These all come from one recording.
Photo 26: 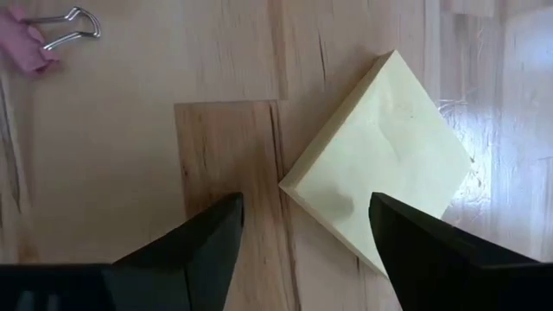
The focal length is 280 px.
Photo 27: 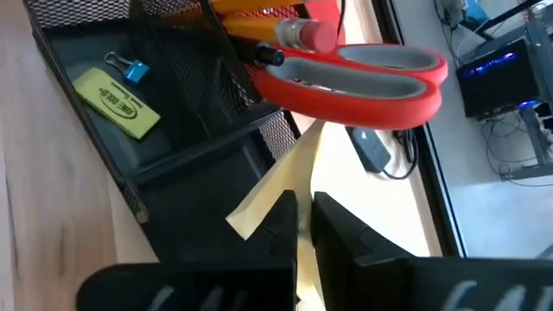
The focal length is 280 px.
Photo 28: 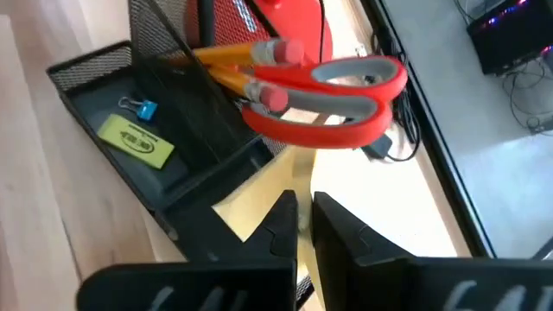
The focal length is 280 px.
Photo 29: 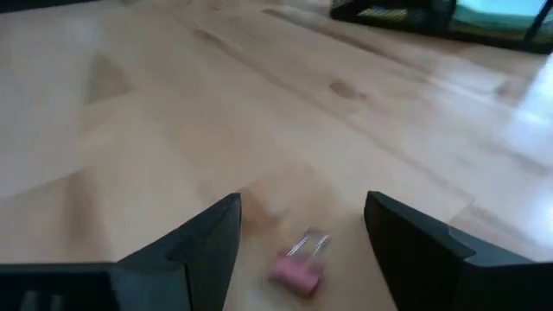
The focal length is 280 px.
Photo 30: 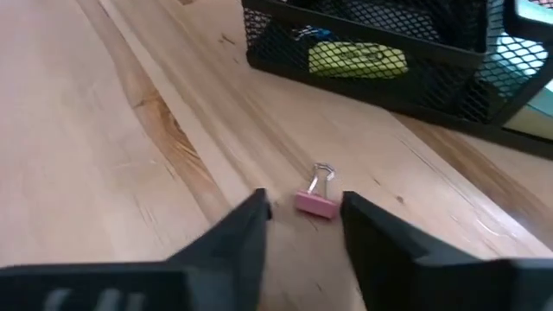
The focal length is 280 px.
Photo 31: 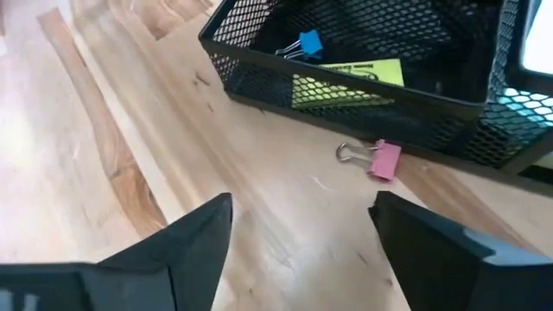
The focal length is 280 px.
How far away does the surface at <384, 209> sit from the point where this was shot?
10 cm
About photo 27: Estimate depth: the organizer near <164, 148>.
18 cm
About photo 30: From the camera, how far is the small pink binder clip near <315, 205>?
11 cm
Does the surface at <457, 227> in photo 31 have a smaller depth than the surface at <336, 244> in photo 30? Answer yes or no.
yes
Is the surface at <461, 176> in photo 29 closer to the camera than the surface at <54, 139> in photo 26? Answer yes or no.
no
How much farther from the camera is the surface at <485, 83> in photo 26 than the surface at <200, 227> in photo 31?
8 cm
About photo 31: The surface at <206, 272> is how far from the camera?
8 cm
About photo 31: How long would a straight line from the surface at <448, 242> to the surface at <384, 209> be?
3 cm
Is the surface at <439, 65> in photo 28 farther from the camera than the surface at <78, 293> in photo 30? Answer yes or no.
yes
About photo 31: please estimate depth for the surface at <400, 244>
9 cm
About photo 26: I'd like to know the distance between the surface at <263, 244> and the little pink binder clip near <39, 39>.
9 cm
